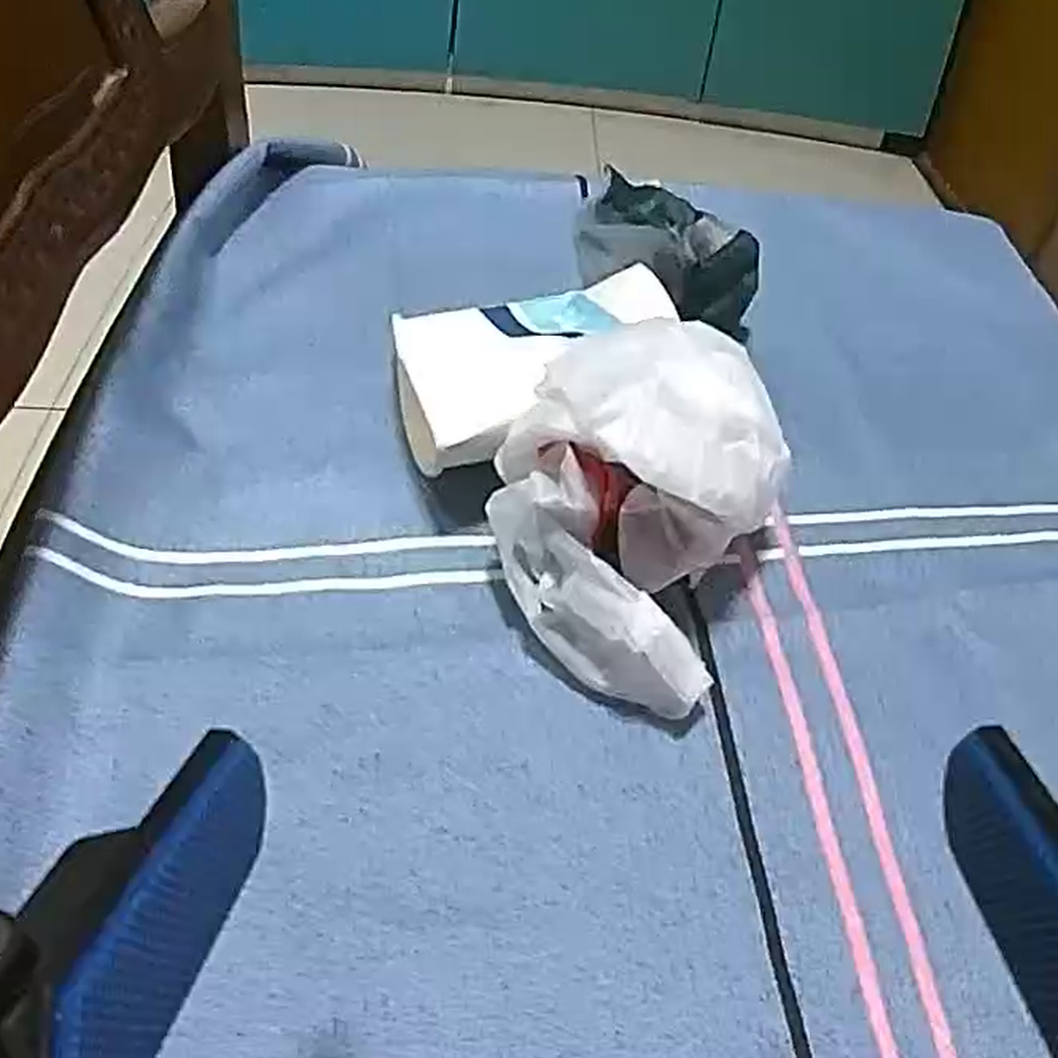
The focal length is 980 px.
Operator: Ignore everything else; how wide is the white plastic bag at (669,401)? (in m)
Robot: 0.064 m.
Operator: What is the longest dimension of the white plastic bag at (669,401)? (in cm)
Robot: 9.9 cm.
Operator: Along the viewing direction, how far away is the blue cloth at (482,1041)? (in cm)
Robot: 17.9 cm.
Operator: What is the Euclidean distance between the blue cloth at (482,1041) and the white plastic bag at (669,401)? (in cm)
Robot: 15.9 cm.
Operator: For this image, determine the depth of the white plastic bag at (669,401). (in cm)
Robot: 24.8 cm.
